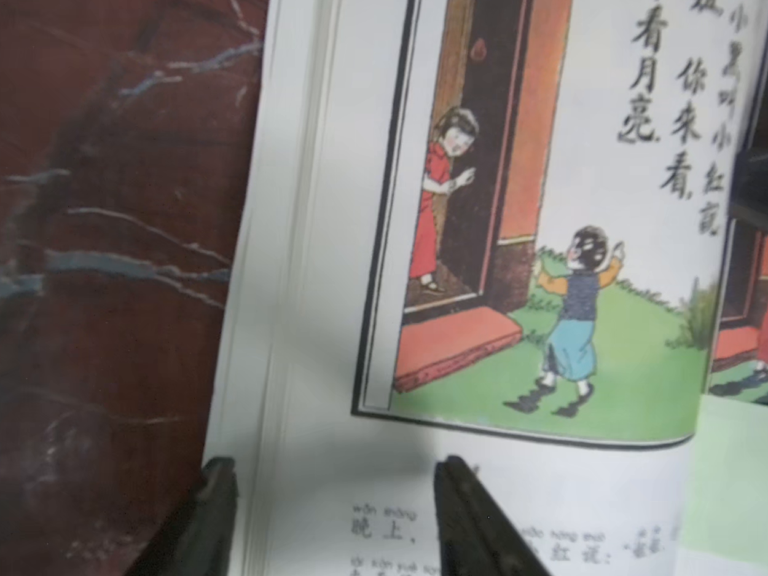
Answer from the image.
Does reaching the book mean moving the hand left or right?
A) right
B) left
Answer: A
Identify whether the end effector should move up or down in the wrist image to point at the page at pixel 533,44.
A) up
B) down
Answer: A
would 8.7 cm of forward travel leave the gripper short of the page at pixel 533,44
A) Yes
B) No
Answer: B
Looking at the image, is the page at pixel 533,44 situated on the gripper's left or right?
A) left
B) right
Answer: B
